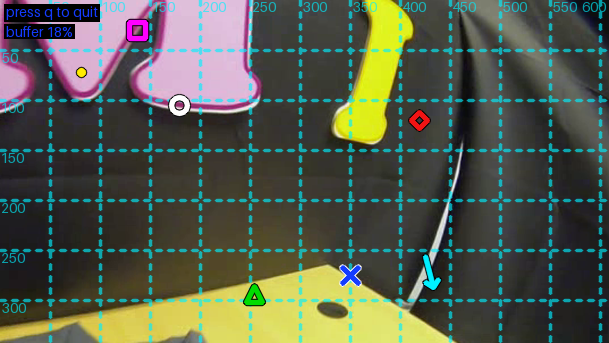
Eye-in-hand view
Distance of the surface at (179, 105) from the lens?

343 millimeters.

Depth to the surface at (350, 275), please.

763 millimeters.

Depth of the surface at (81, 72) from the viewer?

261 millimeters.

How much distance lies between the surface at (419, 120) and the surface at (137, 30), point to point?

544 millimeters.

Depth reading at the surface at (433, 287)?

845 millimeters.

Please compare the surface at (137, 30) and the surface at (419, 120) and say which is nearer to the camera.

The surface at (137, 30).

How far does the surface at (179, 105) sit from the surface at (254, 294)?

358 millimeters.

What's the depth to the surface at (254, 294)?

540 millimeters.

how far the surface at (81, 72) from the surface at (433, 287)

875 millimeters.

